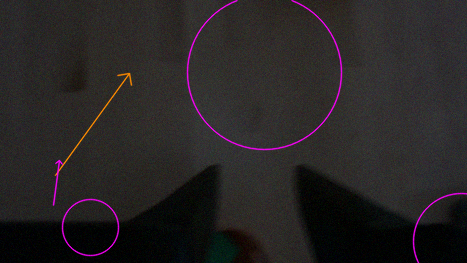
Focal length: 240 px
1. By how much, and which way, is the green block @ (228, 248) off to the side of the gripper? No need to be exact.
left by 2 centimetres
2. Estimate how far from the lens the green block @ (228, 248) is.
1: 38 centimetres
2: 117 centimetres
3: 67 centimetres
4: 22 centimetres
4
